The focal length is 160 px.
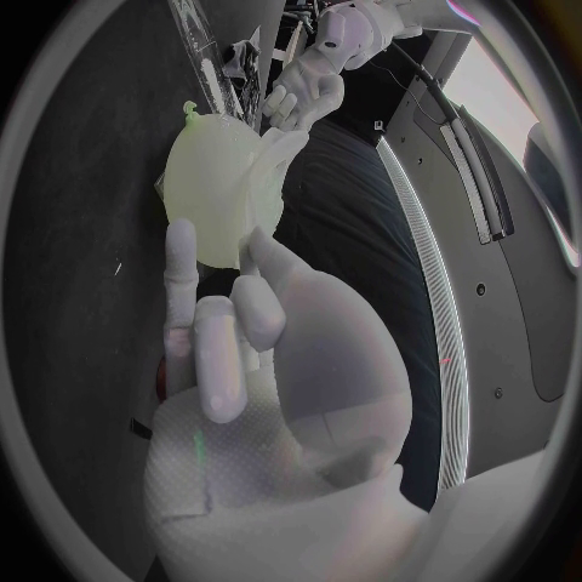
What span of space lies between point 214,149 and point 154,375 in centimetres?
29.6

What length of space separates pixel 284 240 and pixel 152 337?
74.3cm

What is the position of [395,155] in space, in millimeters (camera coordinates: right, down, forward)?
(1485, -1469, 1635)

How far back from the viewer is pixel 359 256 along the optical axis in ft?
3.33

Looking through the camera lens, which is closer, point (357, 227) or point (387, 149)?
point (357, 227)

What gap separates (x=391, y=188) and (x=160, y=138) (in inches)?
86.77

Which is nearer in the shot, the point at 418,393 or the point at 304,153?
the point at 418,393

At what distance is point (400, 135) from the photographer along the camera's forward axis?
1.53 m

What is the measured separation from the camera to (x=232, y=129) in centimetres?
13.0

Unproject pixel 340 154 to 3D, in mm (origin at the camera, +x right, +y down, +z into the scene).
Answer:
(570, -1160, 1456)

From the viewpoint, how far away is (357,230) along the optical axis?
1.09 metres

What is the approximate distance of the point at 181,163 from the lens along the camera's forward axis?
0.13 m

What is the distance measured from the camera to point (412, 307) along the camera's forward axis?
1044mm

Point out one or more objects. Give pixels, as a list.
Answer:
- balloon (207, 200)
- mask (275, 150)

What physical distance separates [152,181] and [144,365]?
0.22 meters

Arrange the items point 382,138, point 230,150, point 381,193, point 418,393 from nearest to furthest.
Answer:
point 230,150 → point 418,393 → point 381,193 → point 382,138

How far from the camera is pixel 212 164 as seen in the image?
0.13m

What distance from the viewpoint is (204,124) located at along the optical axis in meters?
0.12
